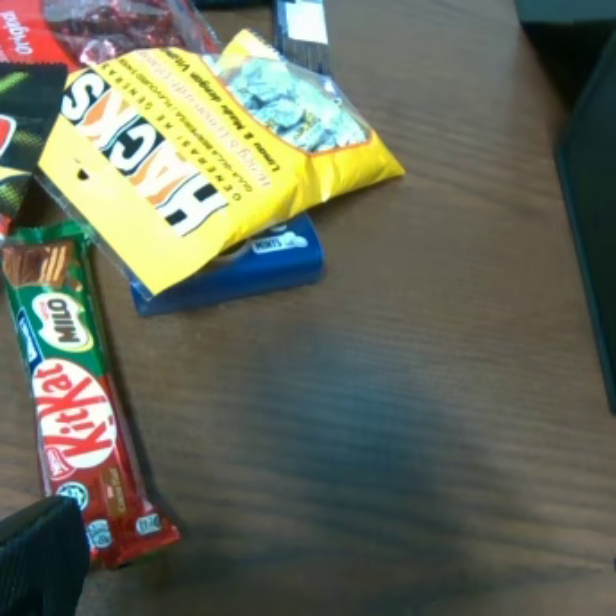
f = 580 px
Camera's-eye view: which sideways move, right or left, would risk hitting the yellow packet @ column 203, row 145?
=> left
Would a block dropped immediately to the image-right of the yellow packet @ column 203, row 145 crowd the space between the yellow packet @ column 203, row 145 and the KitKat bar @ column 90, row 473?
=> no
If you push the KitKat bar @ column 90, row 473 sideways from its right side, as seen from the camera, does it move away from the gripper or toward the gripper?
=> away from the gripper
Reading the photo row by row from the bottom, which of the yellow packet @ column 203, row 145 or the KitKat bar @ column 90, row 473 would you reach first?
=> the KitKat bar
